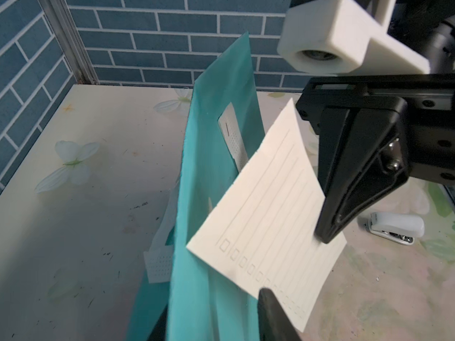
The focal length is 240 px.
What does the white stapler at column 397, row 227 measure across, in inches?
1.5 inches
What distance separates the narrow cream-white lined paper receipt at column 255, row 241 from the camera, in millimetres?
118 millimetres
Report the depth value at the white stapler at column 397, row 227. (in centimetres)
32.9 centimetres
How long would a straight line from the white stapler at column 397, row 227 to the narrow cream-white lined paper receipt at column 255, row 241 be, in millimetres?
311 millimetres
